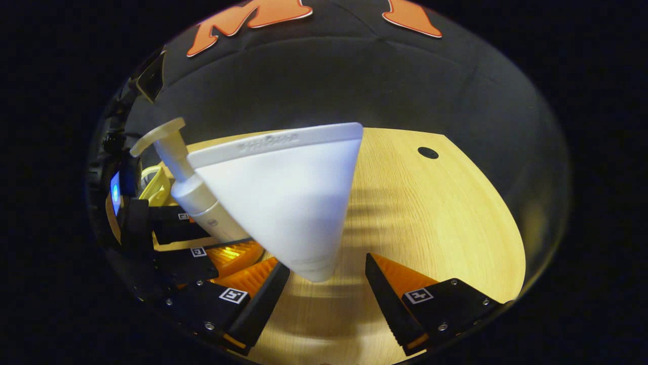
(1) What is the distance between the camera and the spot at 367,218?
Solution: 214 mm
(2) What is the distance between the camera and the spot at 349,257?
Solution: 173 mm
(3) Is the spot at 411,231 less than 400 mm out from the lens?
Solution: Yep
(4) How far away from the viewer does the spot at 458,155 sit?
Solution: 314 mm
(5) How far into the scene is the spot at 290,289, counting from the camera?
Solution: 144 mm
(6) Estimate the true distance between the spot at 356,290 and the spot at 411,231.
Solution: 114 mm
